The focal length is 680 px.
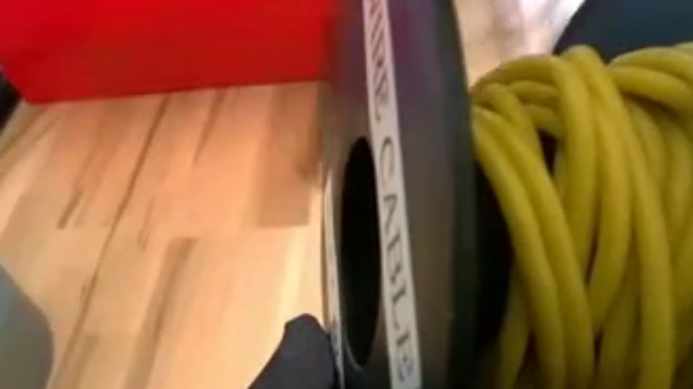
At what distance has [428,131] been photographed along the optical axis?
2.45 inches

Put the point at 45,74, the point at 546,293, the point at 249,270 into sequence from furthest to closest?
the point at 45,74
the point at 249,270
the point at 546,293

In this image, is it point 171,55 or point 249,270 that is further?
point 171,55

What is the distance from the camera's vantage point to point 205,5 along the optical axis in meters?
0.461

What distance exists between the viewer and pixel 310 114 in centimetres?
48.1

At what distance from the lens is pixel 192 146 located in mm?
479

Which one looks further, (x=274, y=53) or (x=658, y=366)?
(x=274, y=53)

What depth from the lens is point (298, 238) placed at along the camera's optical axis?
1.305ft

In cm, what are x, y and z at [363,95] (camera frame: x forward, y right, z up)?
(8.0, 0.2, 1.1)

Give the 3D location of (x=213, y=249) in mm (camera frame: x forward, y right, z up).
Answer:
(403, -80, -33)

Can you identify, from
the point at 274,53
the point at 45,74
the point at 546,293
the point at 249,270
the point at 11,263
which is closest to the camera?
the point at 546,293

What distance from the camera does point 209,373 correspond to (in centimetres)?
34.0

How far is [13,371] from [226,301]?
11.8cm

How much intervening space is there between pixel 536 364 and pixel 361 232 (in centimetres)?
2.7

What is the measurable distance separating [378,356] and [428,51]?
0.031m

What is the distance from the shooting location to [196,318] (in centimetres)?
36.6

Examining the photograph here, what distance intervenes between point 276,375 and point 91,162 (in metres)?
0.446

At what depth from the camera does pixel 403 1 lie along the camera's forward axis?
0.070 meters

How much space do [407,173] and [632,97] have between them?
43mm

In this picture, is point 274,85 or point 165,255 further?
point 274,85

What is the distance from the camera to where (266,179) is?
44.0 cm

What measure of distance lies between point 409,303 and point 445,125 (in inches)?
0.66

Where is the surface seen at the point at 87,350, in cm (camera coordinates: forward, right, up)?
(36.2, -14.5, -8.7)
